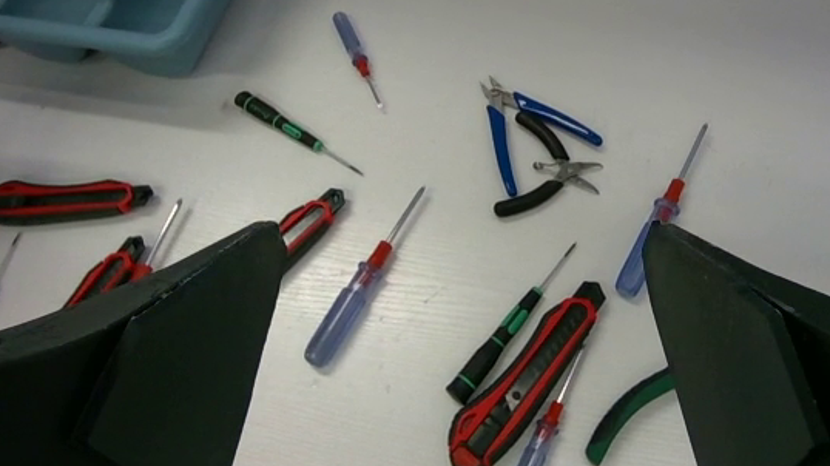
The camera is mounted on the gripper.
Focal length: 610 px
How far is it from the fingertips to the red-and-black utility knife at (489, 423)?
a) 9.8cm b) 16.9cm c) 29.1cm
c
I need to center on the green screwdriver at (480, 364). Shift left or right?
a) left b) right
b
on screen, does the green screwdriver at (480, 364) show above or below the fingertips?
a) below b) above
a
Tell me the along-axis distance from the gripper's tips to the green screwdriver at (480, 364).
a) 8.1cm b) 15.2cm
a
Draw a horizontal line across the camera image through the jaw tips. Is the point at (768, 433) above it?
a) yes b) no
b
